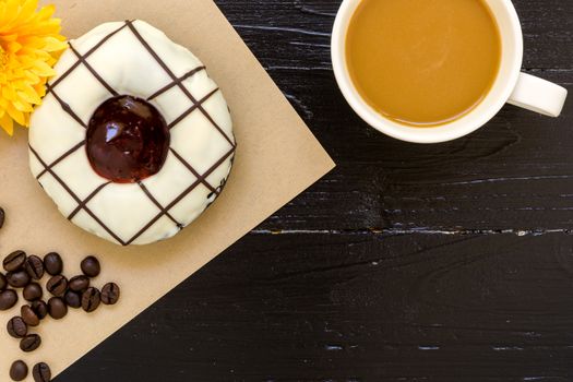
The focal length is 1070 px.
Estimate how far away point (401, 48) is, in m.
0.432
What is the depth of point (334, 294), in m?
0.488
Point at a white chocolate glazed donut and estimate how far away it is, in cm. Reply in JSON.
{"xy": [182, 119], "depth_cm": 45.4}
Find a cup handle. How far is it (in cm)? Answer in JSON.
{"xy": [538, 95], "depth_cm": 42.0}
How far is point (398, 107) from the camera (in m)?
0.438
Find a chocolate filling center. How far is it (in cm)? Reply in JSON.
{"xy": [127, 140], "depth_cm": 44.5}
